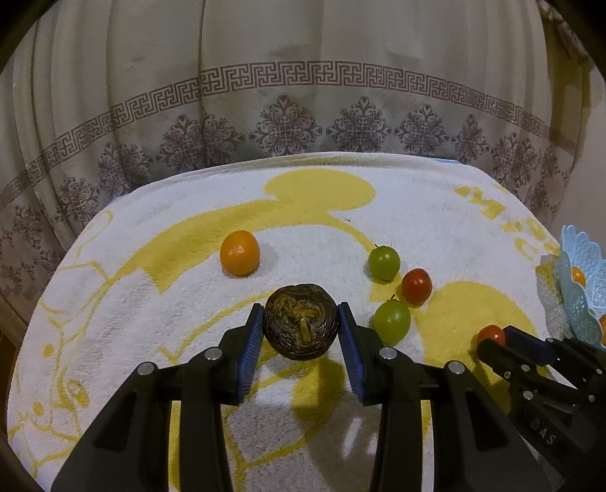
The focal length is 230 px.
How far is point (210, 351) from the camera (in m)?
0.074
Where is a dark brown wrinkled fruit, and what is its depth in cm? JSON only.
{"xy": [299, 318], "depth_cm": 10.3}
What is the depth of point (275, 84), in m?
0.345
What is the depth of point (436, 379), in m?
0.063
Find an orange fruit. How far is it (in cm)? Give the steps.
Position in the image: (238, 253)
Endpoints: (239, 230), (239, 275)
Size in pixels = 275 - 230 = 45 px
Real size ≈ 4.1 cm
Depth = focal length * real size / size in pixels = 230 * 4.1 / 45 = 21.0 cm
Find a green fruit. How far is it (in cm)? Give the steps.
Position in the image: (383, 258)
Endpoints: (379, 279), (388, 246)
Size in pixels = sqrt((388 - 379)^2 + (279 - 246)^2) = 34 px
Real size ≈ 2.9 cm
Depth = focal length * real size / size in pixels = 230 * 2.9 / 34 = 19.6 cm
